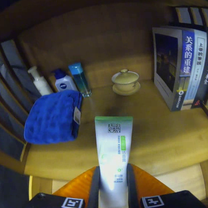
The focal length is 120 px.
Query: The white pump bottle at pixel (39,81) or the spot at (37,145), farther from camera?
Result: I'd go with the white pump bottle at pixel (39,81).
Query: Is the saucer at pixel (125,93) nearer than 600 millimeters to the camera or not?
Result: yes
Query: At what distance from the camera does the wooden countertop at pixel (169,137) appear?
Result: Its depth is about 242 millimeters.
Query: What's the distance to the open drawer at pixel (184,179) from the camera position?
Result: 228 millimeters or so.
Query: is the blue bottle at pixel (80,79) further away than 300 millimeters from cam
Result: yes
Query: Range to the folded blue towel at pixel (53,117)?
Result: The camera is 315 millimeters from the folded blue towel at pixel (53,117).
